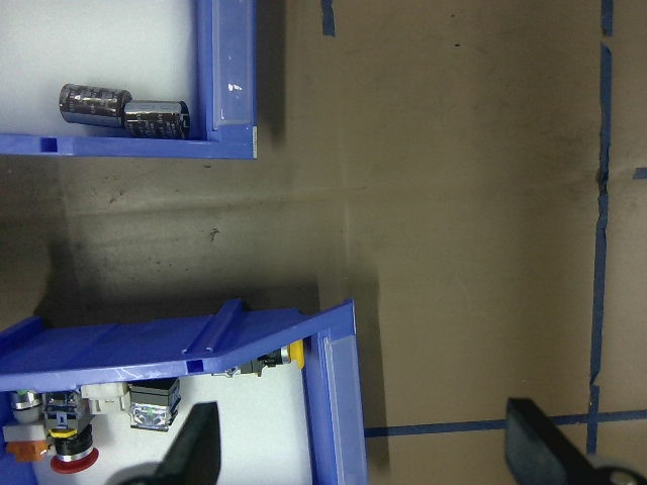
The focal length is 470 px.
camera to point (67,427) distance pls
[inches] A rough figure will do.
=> 15
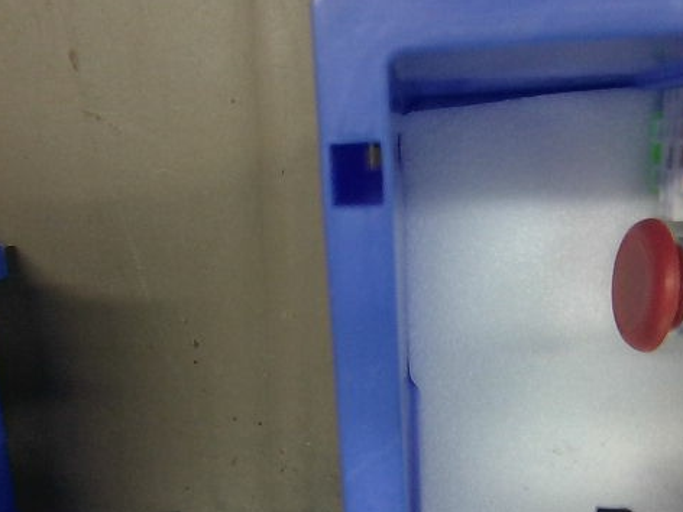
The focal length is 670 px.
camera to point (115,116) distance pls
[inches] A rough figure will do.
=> 10
